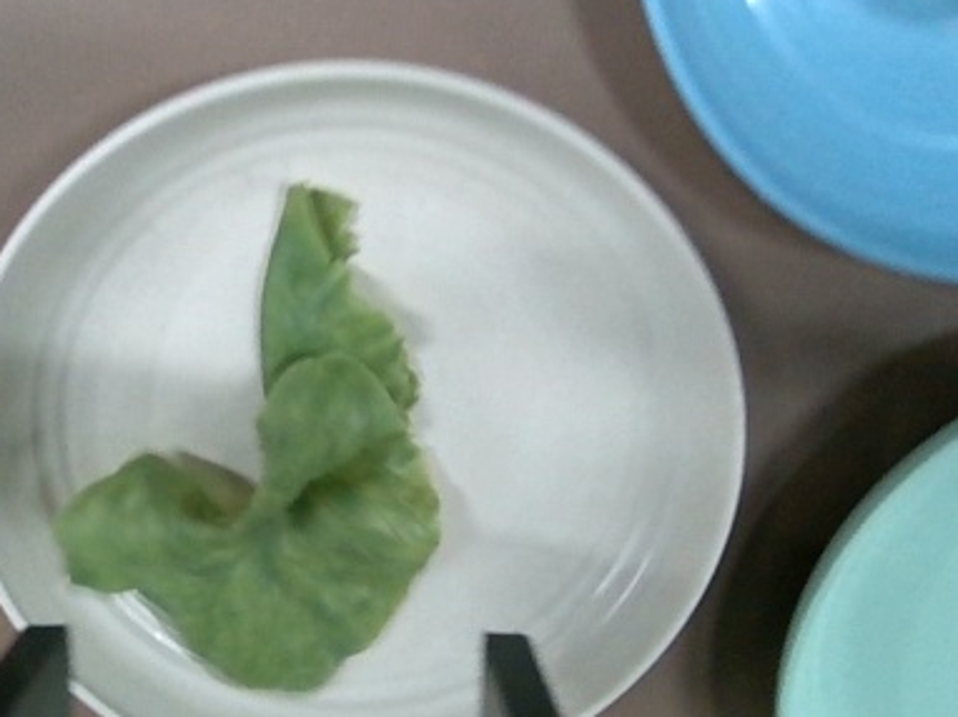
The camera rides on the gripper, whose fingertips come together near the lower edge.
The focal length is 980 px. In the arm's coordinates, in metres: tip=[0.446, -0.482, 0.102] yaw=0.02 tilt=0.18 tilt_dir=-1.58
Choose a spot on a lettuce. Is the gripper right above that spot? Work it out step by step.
Lettuce: at (274, 490)
Going straight down, the gripper lands at: (297, 489)
Offset right in the picture ~ -0.006 m
Offset up in the picture ~ 0.000 m
Picture right, in the arm's axes = (cos(yaw), sin(yaw)) = (cos(0.02), sin(0.02)) = (1.000, 0.020)
Picture up, in the arm's axes = (-sin(yaw), cos(yaw)) = (-0.020, 1.000)
Move = offset right * picture right + offset up * picture up = -0.006 * (1.000, 0.020) + 0.000 * (-0.020, 1.000) = (-0.006, 0.000) m
New position = tip + move = (0.446, -0.482) + (-0.006, 0.000) = (0.440, -0.482) m
Length of the move = sqrt((-0.006)**2 + 0.000**2) = 0.006 m
Lined up (within 0.02 m)? 0.006 < 0.02, so yes
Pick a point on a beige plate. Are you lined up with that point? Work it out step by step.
Beige plate: at (605, 349)
Going straight down, the gripper lands at: (297, 489)
Offset right in the picture ~ 0.080 m
Offset up in the picture ~ 0.032 m
Picture right, in the arm's axes = (cos(yaw), sin(yaw)) = (cos(0.02), sin(0.02)) = (1.000, 0.020)
Picture up, in the arm's axes = (-sin(yaw), cos(yaw)) = (-0.020, 1.000)
Move = offset right * picture right + offset up * picture up = 0.080 * (1.000, 0.020) + 0.032 * (-0.020, 1.000) = (0.079, 0.034) m
New position = tip + move = (0.446, -0.482) + (0.079, 0.034) = (0.525, -0.448) m
Length of the move = sqrt(0.079**2 + 0.034**2) = 0.086 m
Lined up (within 0.02 m)? 0.086 >= 0.02, so no
